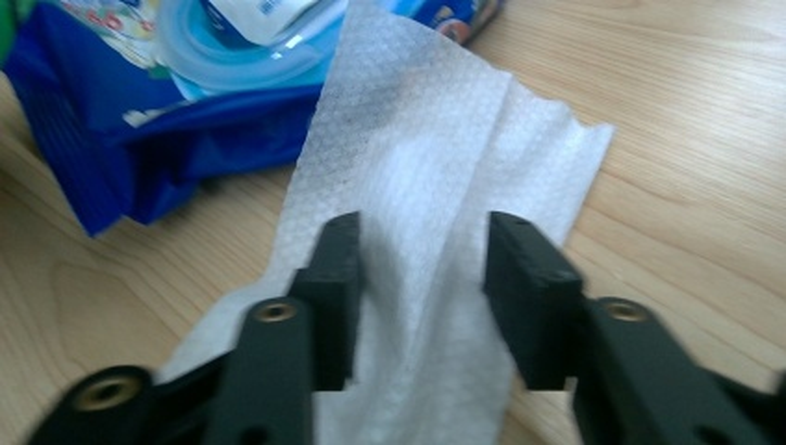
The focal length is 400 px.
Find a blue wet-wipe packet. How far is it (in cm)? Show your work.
Location: (128, 89)
Edges: (28, 117), (310, 117)
Size in the image = 310 - 28 = 282 px
Physical size: about 8.0 cm
Distance = focal length * physical size / size in the image = 400 * 8.0 / 282 = 11.3 cm
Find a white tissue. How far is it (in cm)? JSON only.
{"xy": [438, 145], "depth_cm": 12.4}
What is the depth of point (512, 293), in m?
0.077
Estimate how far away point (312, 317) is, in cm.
6.7
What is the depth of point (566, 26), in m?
0.168
